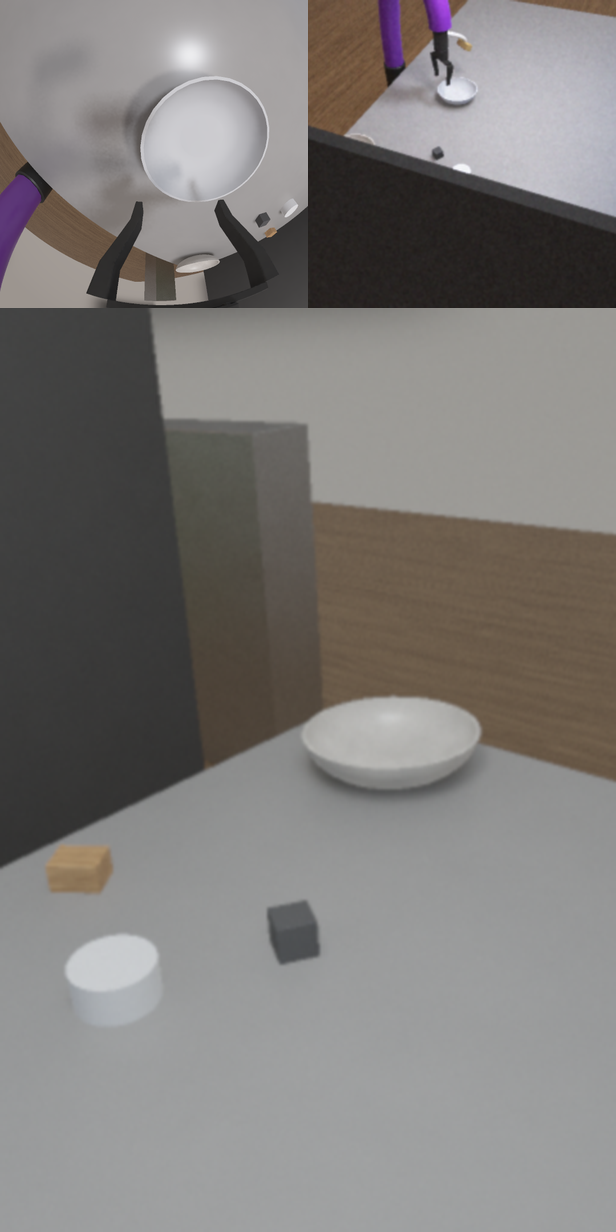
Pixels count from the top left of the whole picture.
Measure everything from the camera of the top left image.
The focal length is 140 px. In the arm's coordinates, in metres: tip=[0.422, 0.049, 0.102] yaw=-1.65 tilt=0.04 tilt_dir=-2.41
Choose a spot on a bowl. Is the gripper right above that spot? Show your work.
Bowl: pixel (205, 139)
Going straight down, the gripper lands at: (174, 170)
Error right in the picture ≈ 0.039 m
Error up in the picture ≈ 0.040 m
Picture right, in the arm's axes = (cos(yaw), sin(yaw)) = (cos(-1.65), sin(-1.65)) = (-0.079, -0.997)
Picture up, in the arm's axes = (-sin(yaw), cos(yaw)) = (0.997, -0.079)
Move = error right × picture right + error up × picture up = 0.039 × (-0.079, -0.997) + 0.040 × (0.997, -0.079) = (0.037, -0.042) m
Goal = tip + move = (0.422, 0.049) + (0.037, -0.042) = (0.459, 0.007) m
Length of the move = √(0.037² + (-0.042)²) = 0.056 m
Lined up (within 0.02 m)? 0.056 ≥ 0.02, so no
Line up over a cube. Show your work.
Cube: pixel (262, 219)
Going straight down, the gripper lands at: (174, 170)
Error right in the picture ≈ 0.247 m
Error up in the picture ≈ -0.164 m
Picture right, in the arm's axes = (cos(yaw), sin(yaw)) = (cos(-1.65), sin(-1.65)) = (-0.079, -0.997)
Picture up, in the arm's axes = (-sin(yaw), cos(yaw)) = (0.997, -0.079)
Move = error right × picture right + error up × picture up = 0.247 × (-0.079, -0.997) + (-0.164) × (0.997, -0.079) = (-0.183, -0.233) m
Goal = tip + move = (0.422, 0.049) + (-0.183, -0.233) = (0.239, -0.184) m
Length of the move = √((-0.183)² + (-0.233)²) = 0.296 m
Lined up already (within 0.02 m)? 0.296 ≥ 0.02, so no
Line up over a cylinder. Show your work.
Cylinder: pixel (289, 207)
Going straight down, the gripper lands at: (174, 170)
Error right in the picture ≈ 0.353 m
Error up in the picture ≈ -0.147 m
Picture right, in the arm's axes = (cos(yaw), sin(yaw)) = (cos(-1.65), sin(-1.65)) = (-0.079, -0.997)
Picture up, in the arm's axes = (-sin(yaw), cos(yaw)) = (0.997, -0.079)
Move = error right × picture right + error up × picture up = 0.353 × (-0.079, -0.997) + (-0.147) × (0.997, -0.079) = (-0.174, -0.340) m
Goal = tip + move = (0.422, 0.049) + (-0.174, -0.340) = (0.248, -0.291) m
Length of the move = √((-0.174)² + (-0.340)²) = 0.382 m
Lined up already (within 0.02 m)? 0.382 ≥ 0.02, so no
